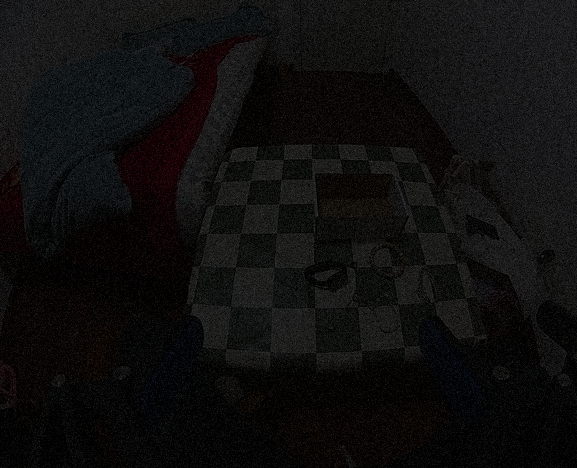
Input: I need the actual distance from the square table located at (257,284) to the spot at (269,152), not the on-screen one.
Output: 39.0 centimetres
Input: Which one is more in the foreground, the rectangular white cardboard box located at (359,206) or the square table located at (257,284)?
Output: the square table
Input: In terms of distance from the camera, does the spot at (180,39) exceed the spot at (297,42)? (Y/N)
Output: N
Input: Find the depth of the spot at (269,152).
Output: 70.0 centimetres
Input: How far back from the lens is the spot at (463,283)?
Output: 43.9 centimetres
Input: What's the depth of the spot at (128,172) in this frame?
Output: 61.4 centimetres
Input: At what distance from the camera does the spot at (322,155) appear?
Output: 68.1 centimetres
